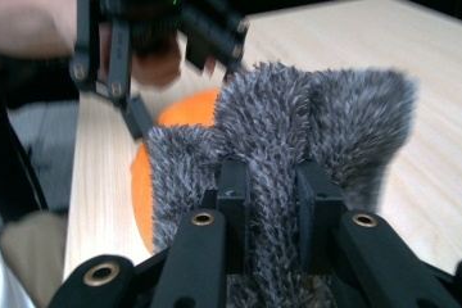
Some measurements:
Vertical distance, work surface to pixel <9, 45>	8.5cm
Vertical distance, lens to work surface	18.6cm
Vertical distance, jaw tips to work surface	10.1cm
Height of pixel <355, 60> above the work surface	0.0cm
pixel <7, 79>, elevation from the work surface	4.1cm
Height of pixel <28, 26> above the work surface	10.1cm
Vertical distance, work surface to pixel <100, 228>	0.0cm
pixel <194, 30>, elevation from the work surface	11.5cm
